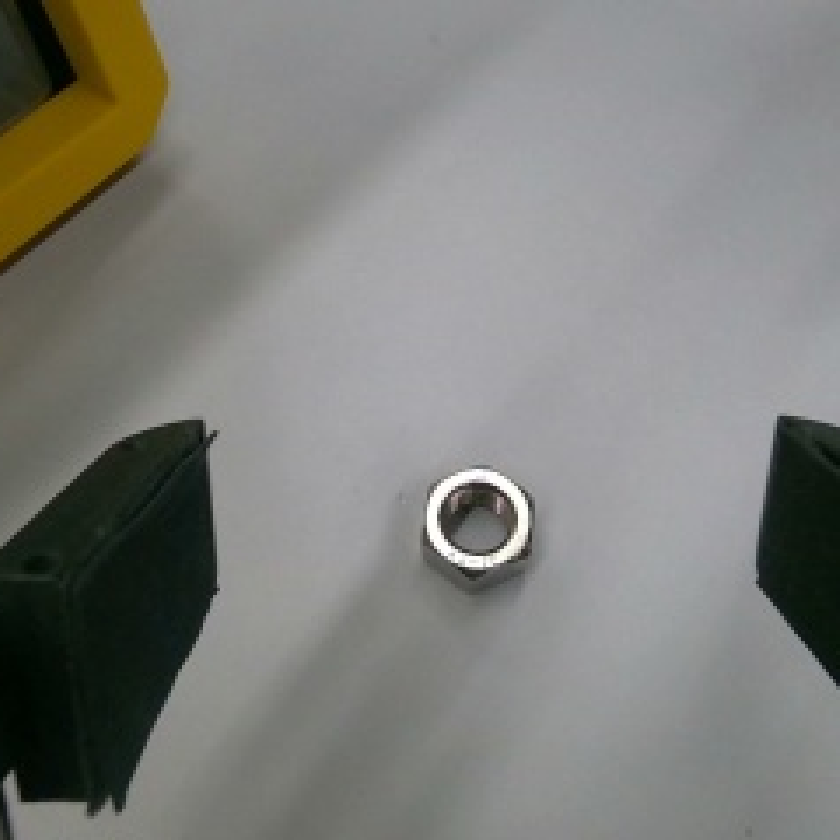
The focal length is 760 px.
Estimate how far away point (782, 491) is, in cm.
9.1
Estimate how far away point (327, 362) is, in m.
0.17
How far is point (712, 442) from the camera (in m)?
0.16
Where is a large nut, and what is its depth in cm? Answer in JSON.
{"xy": [477, 488], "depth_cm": 15.0}
